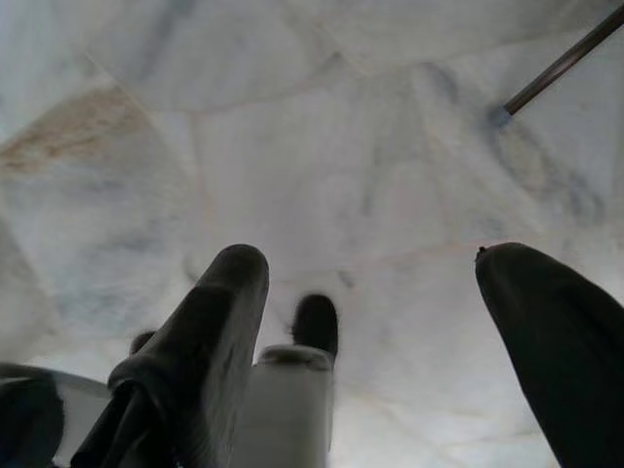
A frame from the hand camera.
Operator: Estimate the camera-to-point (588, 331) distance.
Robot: 6.5 cm.
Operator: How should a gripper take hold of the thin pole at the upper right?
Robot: Close the fingers gently across its narrow width, and avoid pulling on it in case it supports something.
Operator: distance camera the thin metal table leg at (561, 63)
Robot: 54.1 cm.
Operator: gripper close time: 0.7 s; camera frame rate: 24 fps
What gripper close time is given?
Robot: 0.7 s
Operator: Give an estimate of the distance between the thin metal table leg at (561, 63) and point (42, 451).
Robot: 72.9 cm.
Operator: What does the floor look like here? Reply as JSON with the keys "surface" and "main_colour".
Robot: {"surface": "marble-like stone floor", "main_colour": "whitish grey"}
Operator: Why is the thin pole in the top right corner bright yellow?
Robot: It isn't bright yellow; the thin pole is a dark brownish colour.
